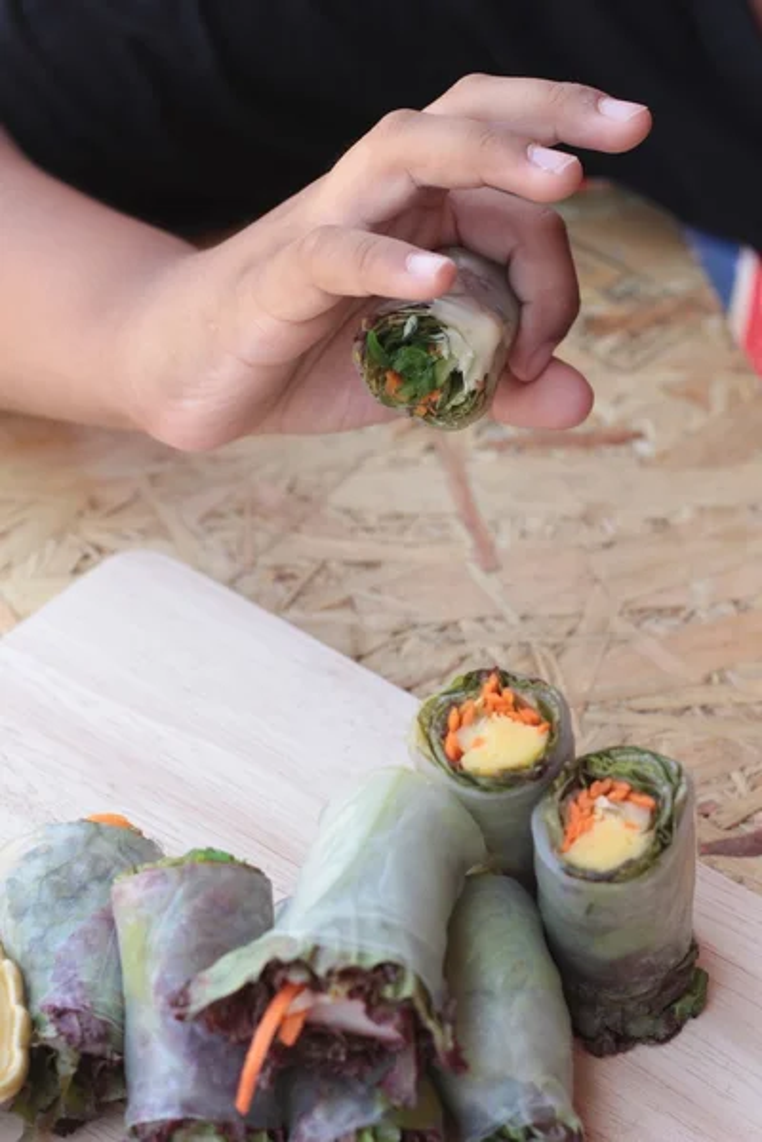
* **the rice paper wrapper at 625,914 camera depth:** 59 centimetres
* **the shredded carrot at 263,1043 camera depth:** 55 centimetres
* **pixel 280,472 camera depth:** 85 centimetres
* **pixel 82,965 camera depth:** 60 centimetres
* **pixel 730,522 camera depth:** 82 centimetres
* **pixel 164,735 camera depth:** 70 centimetres
